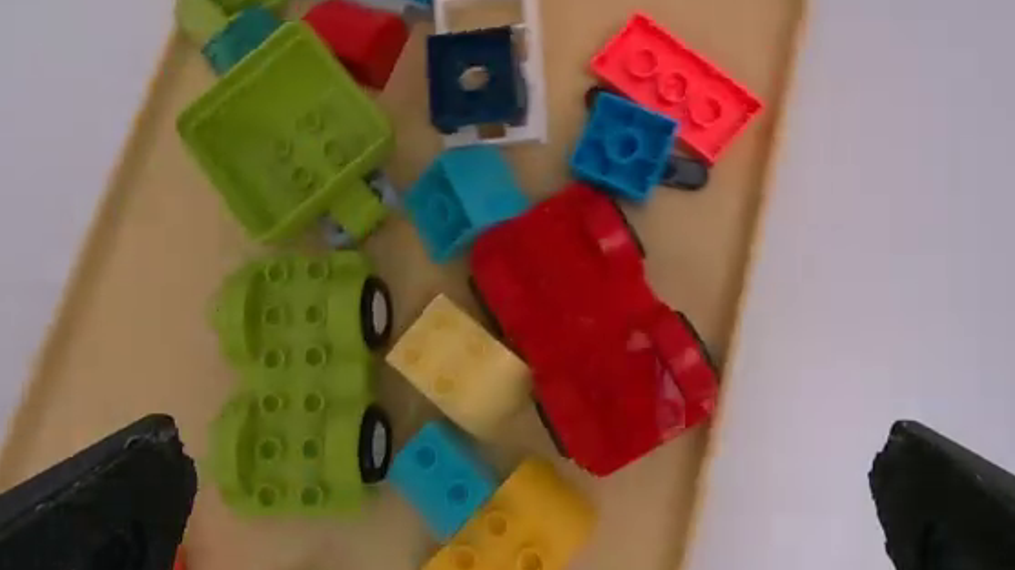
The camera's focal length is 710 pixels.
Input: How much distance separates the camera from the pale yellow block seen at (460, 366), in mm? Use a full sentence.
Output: The z-distance from the camera to the pale yellow block seen at (460, 366) is 254mm.
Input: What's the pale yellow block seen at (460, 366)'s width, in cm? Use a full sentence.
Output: The pale yellow block seen at (460, 366) is roughly 3.2cm across.
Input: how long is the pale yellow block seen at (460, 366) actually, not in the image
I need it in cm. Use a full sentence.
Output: Judging from the image, the pale yellow block seen at (460, 366) is about 5.2cm long.
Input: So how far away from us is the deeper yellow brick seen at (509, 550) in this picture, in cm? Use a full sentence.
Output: Relative to the camera, the deeper yellow brick seen at (509, 550) sits at a depth of 24.1cm.
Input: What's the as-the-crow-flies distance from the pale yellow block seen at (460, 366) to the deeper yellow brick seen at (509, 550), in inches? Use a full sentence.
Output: Going straight from the pale yellow block seen at (460, 366) to the deeper yellow brick seen at (509, 550) covers 2.5in.
